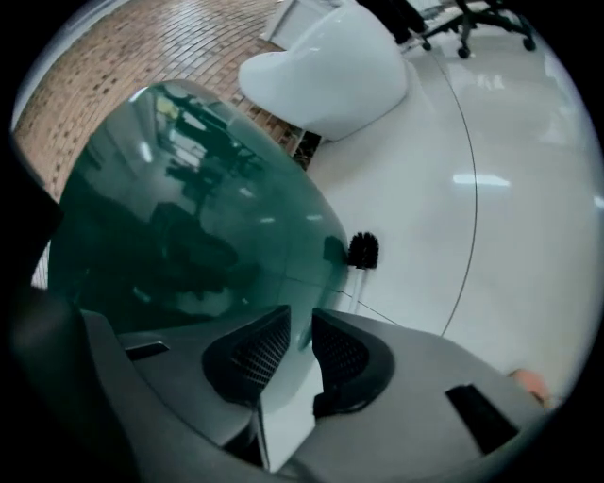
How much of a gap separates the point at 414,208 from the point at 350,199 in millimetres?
220

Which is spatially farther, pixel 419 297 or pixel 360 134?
pixel 360 134

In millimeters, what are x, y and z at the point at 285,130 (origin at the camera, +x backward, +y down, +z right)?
(-745, -633, -83)

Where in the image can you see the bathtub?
(208, 208)

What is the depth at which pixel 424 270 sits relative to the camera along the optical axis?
0.755ft

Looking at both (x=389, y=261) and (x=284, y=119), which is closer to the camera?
(x=389, y=261)

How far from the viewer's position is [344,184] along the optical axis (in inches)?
20.53

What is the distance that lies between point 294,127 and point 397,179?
73.1 centimetres

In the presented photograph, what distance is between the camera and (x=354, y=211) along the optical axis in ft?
1.446

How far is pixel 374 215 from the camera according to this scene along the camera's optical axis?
377 millimetres

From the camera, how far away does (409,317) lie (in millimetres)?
218

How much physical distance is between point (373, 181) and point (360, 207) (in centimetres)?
9.7

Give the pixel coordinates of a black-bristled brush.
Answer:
[363, 250]

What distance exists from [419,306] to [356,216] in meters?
0.299

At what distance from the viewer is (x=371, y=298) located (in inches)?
11.72

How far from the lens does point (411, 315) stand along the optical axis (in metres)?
0.217

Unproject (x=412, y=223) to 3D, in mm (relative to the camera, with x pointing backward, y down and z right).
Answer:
(-282, -29, 267)

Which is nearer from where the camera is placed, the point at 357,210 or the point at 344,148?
the point at 357,210

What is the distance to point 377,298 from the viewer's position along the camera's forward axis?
285 mm
